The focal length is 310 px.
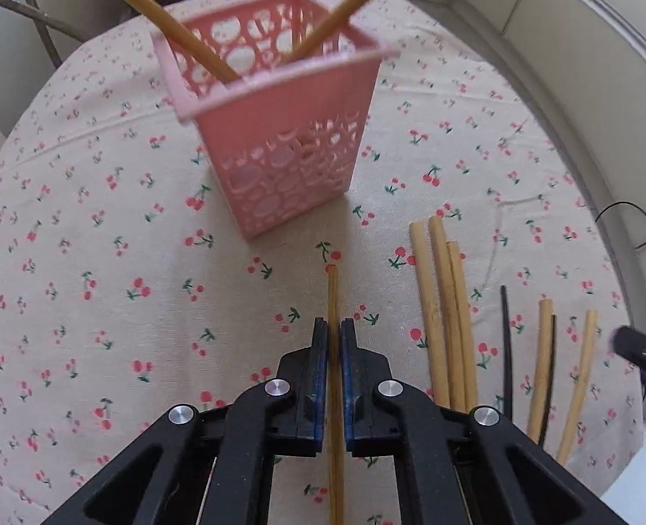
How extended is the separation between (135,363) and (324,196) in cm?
14.2

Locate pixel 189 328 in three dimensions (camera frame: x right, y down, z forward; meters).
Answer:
(-0.070, 0.035, 0.149)

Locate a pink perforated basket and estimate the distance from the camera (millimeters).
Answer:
(281, 127), 100 millimeters

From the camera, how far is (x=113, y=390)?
0.434 ft

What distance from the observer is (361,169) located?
0.621 feet

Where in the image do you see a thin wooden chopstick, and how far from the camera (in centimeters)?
(334, 296), 15.7 centimeters

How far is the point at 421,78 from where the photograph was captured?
0.232m

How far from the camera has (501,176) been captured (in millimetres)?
199

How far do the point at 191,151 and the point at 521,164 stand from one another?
25.5 centimetres

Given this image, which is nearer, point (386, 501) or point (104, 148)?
point (386, 501)

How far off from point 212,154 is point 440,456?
0.349 feet

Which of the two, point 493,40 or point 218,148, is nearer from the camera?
point 218,148

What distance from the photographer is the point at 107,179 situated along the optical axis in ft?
0.580

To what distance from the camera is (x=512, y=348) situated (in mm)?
155

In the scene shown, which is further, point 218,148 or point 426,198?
point 426,198

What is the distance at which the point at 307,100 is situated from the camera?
0.306 feet

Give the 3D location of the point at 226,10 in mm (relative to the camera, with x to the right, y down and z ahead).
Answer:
(-45, -113, 99)

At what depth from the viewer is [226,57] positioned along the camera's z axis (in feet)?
0.397

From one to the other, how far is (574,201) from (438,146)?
0.463 ft
